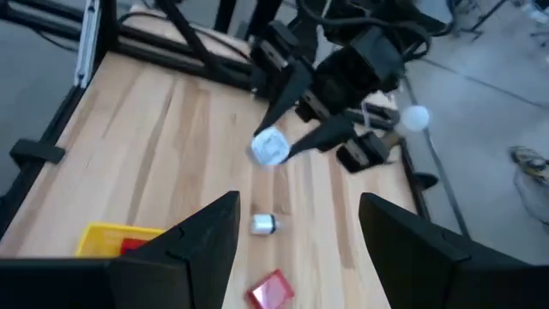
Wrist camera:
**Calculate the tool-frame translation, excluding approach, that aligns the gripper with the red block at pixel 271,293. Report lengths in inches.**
left by 0.7 inches / down by 10.8 inches

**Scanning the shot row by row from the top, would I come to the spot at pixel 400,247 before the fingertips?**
no

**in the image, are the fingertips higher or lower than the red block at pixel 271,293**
higher

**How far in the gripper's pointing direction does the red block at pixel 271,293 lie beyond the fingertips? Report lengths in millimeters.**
213 millimeters

